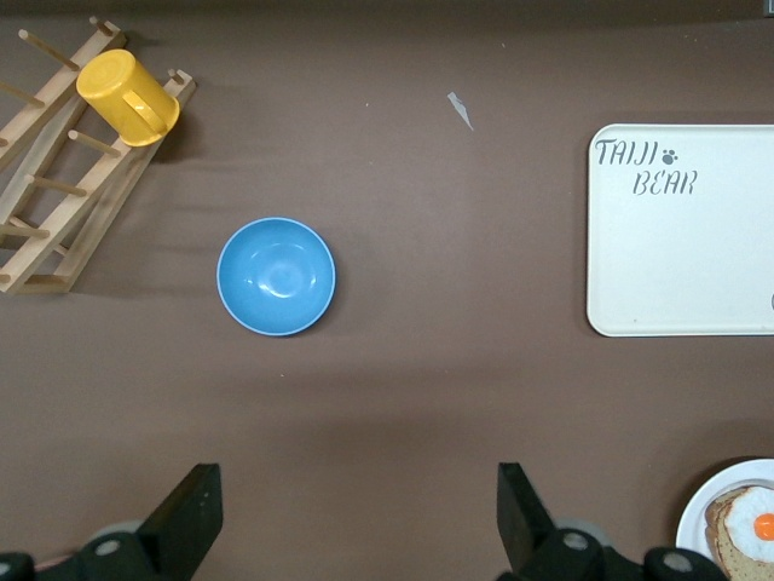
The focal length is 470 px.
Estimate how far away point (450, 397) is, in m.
0.591
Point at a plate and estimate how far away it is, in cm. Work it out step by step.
Location: (275, 265)
Edges: (270, 218), (281, 334)
Span in pixels = sqrt((281 - 270)**2 + (334 - 218)**2) = 117 px
Real span ~ 13.5 cm
Distance = focal length * real span / span in pixels = 470 * 13.5 / 117 = 54.2 cm
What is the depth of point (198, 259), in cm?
57.6
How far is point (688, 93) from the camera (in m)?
0.582
